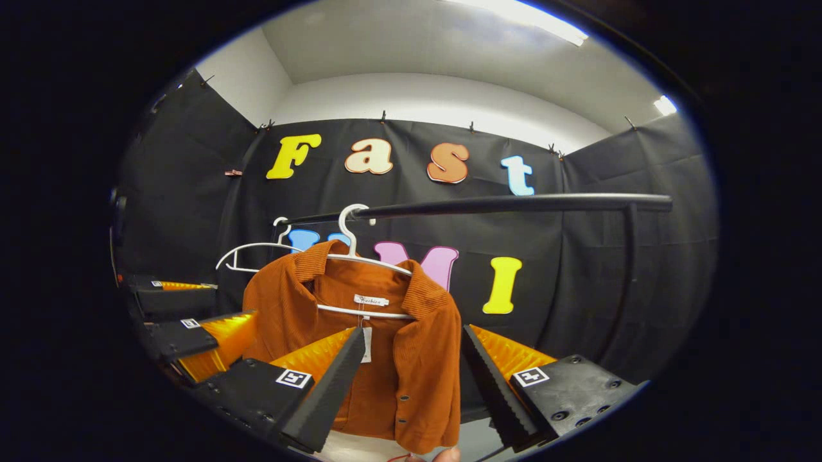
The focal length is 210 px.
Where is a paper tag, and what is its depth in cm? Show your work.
Pixel: (369, 300)
Endpoints: (353, 298), (388, 303)
Size in pixels = √((388 − 353)² + (303 − 298)²) = 35 px
True size ≈ 5.9 cm
Depth = focal length × true size / size in pixels = 210 × 5.9 / 35 = 35.4 cm
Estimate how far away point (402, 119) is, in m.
1.125
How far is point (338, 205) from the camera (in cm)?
88.9
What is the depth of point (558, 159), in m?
1.087
